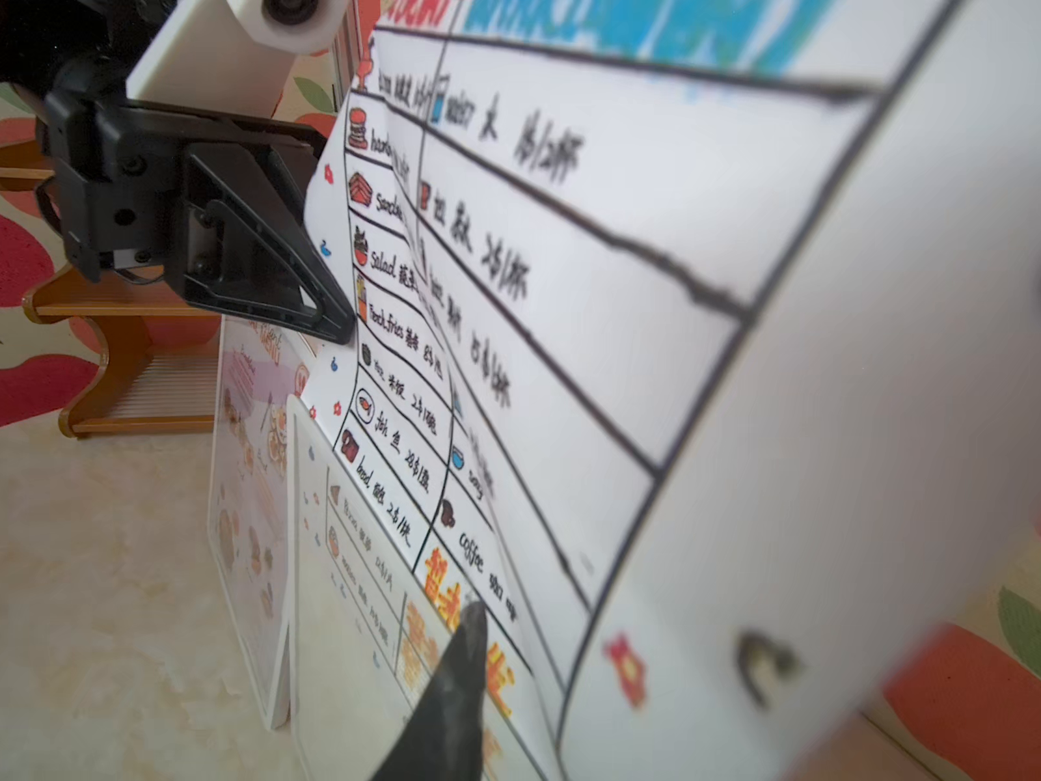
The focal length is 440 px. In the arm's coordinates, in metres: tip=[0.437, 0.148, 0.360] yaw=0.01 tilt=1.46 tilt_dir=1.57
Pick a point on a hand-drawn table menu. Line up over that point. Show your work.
Hand-drawn table menu: at (583, 172)
Going straight down, the gripper lands at: (534, 626)
Offset right in the image ≈ -0.004 m
Offset up in the image ≈ 0.012 m
Image right, in the arm's axes = (cos(yaw), sin(yaw)) = (cos(0.01), sin(0.01)) = (1.000, 0.010)
Image up, in the arm's axes = (-sin(yaw), cos(yaw)) = (-0.010, 1.000)
Move = offset right · image right + offset up · image up = -0.004 · (1.000, 0.010) + 0.012 · (-0.010, 1.000) = (-0.004, 0.012) m
New position = tip + move = (0.437, 0.148) + (-0.004, 0.012) = (0.433, 0.160) m
Distance to move = √((-0.004)² + 0.012²) = 0.013 m
Lined up before moving (within 0.02 m)? 0.013 < 0.02, so yes
